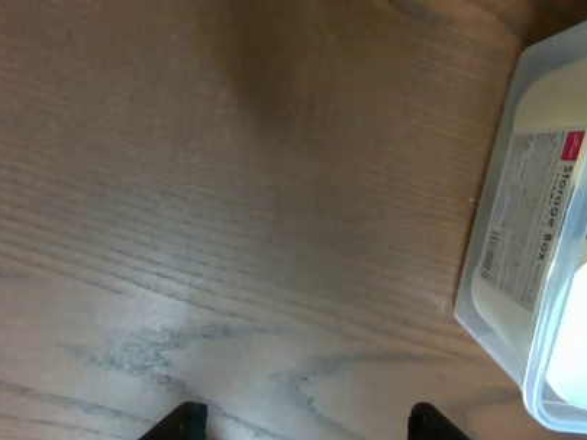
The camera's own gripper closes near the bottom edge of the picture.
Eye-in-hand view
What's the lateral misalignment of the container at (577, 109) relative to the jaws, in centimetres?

For the fingers to line up with the container at (577, 109), the hand should shift 11.3 cm right.

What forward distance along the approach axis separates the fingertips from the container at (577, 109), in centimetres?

Moving straight along its axis, the tool tip reaches the level of the container at (577, 109) after 12.7 cm.

